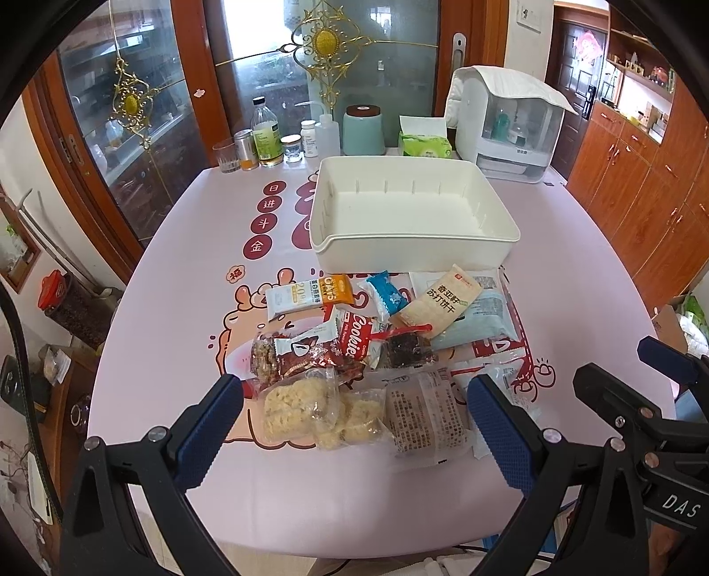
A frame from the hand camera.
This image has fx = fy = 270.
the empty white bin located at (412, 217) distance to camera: 48.9 cm
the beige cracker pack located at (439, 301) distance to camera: 33.6 cm
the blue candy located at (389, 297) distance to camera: 36.3 cm
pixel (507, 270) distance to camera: 41.2 cm
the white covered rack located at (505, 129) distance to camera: 47.7 cm
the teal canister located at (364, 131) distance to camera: 57.1 cm
